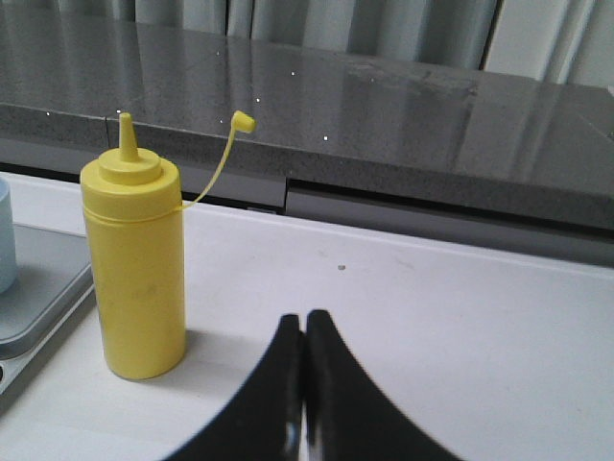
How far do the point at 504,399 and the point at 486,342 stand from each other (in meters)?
0.064

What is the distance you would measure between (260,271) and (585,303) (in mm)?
350

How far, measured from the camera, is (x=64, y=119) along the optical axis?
57.6 centimetres

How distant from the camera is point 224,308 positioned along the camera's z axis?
446 mm

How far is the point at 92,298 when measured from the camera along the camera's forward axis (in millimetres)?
435

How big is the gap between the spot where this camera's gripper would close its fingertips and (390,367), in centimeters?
31.1

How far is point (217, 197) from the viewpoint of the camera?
61.9 cm

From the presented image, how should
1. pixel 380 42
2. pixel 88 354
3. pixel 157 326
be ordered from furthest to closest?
pixel 380 42
pixel 88 354
pixel 157 326

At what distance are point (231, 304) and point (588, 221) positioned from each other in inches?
16.16

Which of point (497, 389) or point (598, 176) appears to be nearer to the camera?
point (497, 389)

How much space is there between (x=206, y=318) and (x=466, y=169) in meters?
0.337

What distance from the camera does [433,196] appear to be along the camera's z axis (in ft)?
1.823

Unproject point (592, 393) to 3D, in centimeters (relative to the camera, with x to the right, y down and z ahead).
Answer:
(24.3, 14.6, 40.2)

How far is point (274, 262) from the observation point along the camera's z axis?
518 millimetres

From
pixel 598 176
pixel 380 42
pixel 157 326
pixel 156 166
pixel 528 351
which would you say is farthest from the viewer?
pixel 380 42

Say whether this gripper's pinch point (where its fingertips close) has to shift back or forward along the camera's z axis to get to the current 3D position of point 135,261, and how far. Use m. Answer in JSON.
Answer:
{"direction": "forward", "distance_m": 0.189}

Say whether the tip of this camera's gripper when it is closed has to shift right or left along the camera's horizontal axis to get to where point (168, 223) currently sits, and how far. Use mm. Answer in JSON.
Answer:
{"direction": "left", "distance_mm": 90}

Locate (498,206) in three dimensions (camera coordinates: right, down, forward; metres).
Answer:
(0.225, -0.014, 0.549)

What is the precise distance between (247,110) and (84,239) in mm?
290

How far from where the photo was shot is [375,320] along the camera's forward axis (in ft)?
1.491

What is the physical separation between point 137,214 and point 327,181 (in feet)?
1.009

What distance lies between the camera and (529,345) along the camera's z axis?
0.446m

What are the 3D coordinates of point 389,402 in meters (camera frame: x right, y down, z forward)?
(0.014, 0.029, 0.076)

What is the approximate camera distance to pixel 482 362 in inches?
16.54

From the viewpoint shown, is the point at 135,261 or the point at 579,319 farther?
the point at 579,319

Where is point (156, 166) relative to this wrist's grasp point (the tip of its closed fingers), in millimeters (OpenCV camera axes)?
(-96, -65, 185)

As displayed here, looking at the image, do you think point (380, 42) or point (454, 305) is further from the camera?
point (380, 42)
